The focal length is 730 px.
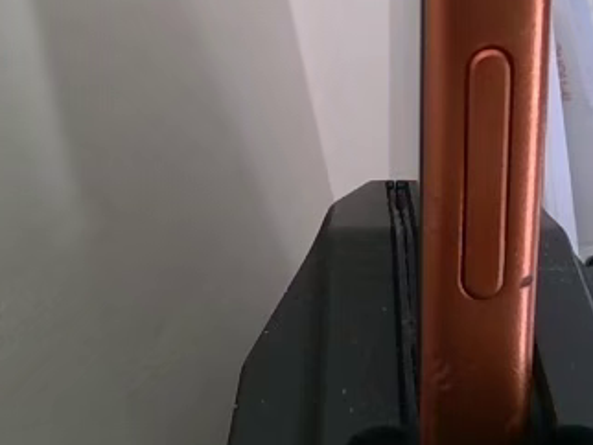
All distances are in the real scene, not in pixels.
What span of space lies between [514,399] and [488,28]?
0.03 metres

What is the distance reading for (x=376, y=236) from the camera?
0.253 feet

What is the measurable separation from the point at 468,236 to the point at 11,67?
72 mm

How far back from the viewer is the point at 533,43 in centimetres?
5.6

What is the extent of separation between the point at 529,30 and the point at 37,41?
7.6 cm

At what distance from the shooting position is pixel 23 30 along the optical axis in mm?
104

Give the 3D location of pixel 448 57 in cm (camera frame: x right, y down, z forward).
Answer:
(1.2, -1.3, 5.7)

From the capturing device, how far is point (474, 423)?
0.06 metres

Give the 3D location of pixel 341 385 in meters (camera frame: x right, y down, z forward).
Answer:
(0.004, 0.014, 0.064)

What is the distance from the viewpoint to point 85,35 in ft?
0.37

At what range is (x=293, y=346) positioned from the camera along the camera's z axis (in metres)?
0.07

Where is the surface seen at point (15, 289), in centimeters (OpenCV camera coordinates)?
(-3.6, 0.8, 9.8)

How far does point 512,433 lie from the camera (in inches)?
2.41

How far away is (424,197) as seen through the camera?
0.06 meters

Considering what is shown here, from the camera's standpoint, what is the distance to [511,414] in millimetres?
61
